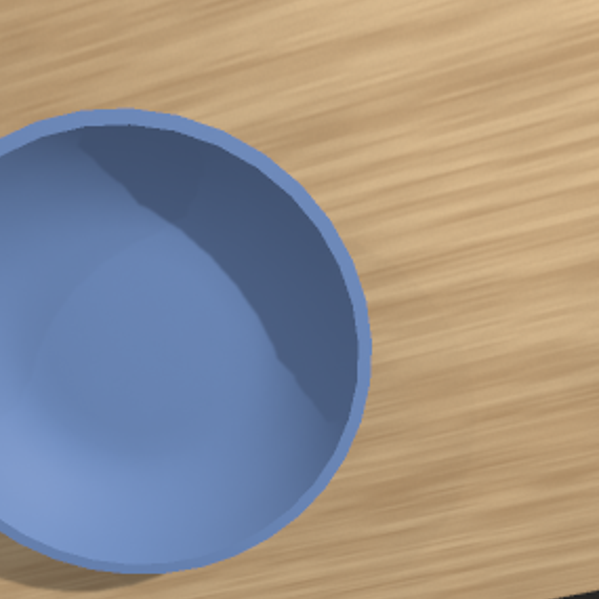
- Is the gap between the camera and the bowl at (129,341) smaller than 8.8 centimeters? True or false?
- False
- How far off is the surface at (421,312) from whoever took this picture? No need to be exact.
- 18 centimeters
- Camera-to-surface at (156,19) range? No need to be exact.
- 16 centimeters
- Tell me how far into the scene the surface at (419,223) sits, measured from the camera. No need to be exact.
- 18 centimeters
